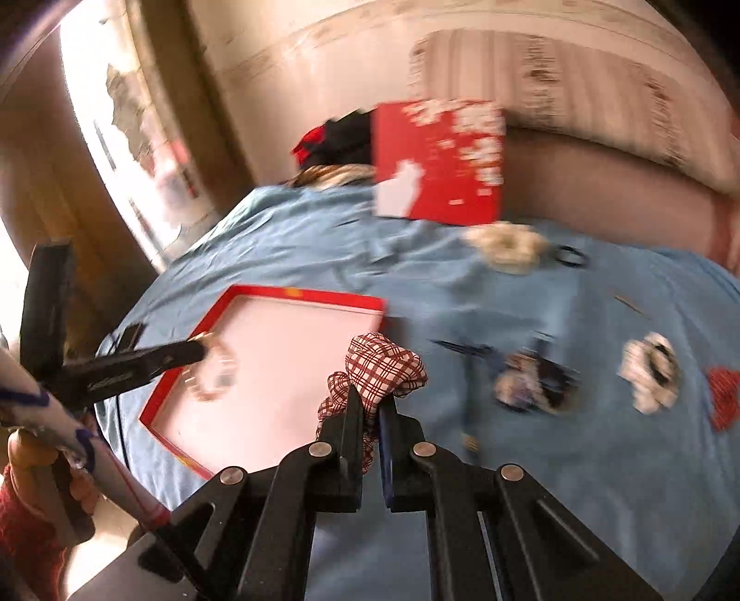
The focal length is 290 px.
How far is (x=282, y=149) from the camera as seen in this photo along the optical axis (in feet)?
3.118

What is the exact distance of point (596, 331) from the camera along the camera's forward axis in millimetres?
254

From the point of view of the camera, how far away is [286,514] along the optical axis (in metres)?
0.048

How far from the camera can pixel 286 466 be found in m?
0.065

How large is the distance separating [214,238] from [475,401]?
2.225ft

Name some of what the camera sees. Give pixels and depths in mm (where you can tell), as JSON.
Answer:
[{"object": "red plaid scrunchie", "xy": [384, 365], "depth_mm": 118}, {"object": "red box lid", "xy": [440, 162], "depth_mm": 424}, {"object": "bead bracelet", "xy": [225, 380]}, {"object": "blue cloth", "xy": [555, 463], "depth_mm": 185}, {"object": "red bow", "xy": [724, 393]}, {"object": "black hair tie", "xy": [569, 257]}]

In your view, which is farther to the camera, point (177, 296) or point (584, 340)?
point (177, 296)

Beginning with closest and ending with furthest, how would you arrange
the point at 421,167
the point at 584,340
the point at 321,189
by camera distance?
the point at 584,340 < the point at 421,167 < the point at 321,189

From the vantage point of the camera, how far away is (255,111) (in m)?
0.845

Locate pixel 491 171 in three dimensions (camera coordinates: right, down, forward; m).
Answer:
(0.206, -0.241, 0.388)

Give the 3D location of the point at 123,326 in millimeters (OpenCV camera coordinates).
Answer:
(-577, 20, 495)

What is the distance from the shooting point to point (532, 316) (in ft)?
0.969

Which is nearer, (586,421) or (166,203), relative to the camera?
(586,421)

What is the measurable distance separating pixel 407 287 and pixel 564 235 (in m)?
0.318

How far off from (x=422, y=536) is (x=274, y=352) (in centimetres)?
26.1

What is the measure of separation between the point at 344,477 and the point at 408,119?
0.529m

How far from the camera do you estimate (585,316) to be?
26.9cm

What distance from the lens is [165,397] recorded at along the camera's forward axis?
310mm
